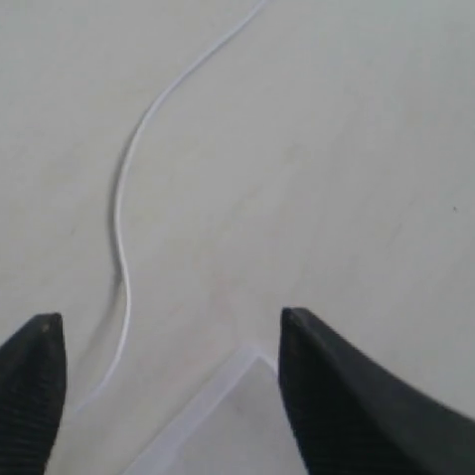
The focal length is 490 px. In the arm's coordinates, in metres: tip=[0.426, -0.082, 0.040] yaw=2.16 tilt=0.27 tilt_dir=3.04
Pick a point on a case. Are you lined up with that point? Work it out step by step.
Case: pixel (241, 397)
Spot straight below the gripper: (145, 285)
Offset right in the picture ≈ 0.035 m
Offset up in the picture ≈ -0.044 m
Picture right, in the arm's axes = (cos(yaw), sin(yaw)) = (cos(2.16), sin(2.16)) = (-0.556, 0.831)
Picture up, in the arm's axes = (-sin(yaw), cos(yaw)) = (-0.831, -0.556)
Move = offset right · picture right + offset up · picture up = 0.035 · (-0.556, 0.831) + (-0.044) · (-0.831, -0.556) = (0.017, 0.054) m
Target = tip + move = (0.426, -0.082) + (0.017, 0.054) = (0.443, -0.028) m
Distance to move = √(0.017² + 0.054²) = 0.057 m
Lined up (within 0.02 m)? 0.057 ≥ 0.02, so no
